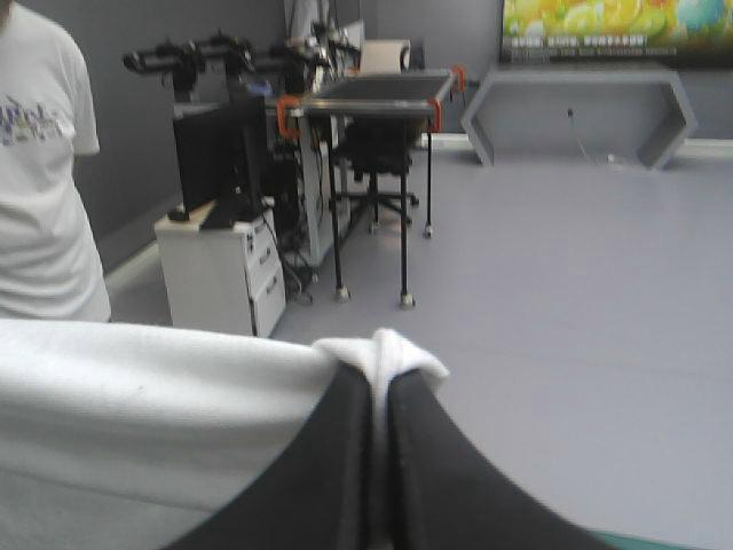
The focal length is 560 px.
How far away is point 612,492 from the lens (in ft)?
5.53

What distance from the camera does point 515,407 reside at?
2.03m

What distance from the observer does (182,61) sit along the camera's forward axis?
2862 mm

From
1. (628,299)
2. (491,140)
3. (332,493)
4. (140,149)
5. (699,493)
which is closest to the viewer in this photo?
(332,493)

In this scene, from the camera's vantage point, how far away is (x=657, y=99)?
429.0 centimetres

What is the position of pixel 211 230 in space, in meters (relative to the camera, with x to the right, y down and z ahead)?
(-0.586, -0.067, 2.158)

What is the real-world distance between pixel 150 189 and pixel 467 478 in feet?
11.49

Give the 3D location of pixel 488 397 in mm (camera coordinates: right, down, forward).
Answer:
(451, 543, 2077)

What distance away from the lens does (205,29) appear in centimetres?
365.0

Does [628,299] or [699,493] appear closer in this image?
[699,493]

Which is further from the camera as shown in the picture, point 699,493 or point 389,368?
point 699,493

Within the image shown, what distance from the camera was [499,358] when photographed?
90.05 inches

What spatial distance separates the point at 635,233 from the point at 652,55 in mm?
1627

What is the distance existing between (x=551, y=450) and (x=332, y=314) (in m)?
1.15

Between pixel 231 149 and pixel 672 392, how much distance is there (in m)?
1.92

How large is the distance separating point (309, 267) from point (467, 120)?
2.01 metres

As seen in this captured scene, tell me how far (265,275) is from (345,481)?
2.33 m

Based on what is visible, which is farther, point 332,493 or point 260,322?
point 260,322

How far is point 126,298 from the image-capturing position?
9.090 feet

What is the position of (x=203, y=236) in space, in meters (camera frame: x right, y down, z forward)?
(-0.621, -0.046, 2.177)

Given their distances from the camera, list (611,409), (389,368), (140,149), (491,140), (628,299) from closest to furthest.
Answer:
(389,368)
(611,409)
(628,299)
(140,149)
(491,140)

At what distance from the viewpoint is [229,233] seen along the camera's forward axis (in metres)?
2.15

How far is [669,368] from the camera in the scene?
2197mm
